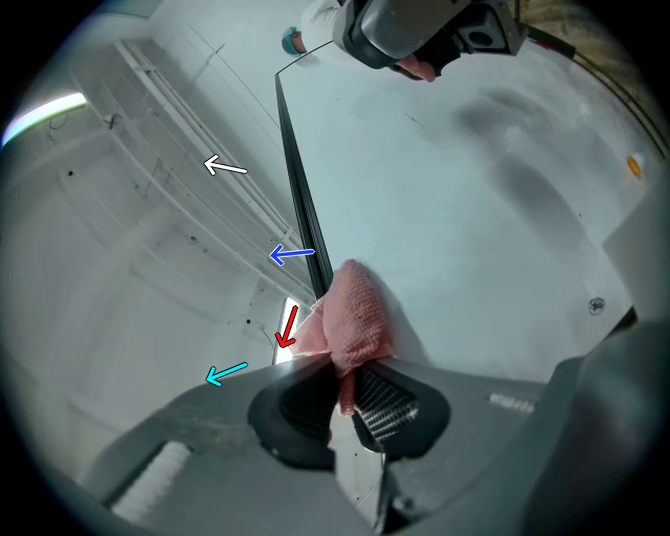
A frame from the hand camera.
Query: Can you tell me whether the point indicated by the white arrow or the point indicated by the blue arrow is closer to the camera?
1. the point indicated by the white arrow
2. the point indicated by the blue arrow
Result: 1
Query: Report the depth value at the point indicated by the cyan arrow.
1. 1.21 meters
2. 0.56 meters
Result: 1
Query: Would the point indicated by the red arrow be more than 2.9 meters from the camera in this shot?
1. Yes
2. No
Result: 2
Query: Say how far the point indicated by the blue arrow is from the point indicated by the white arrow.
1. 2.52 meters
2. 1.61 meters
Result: 2
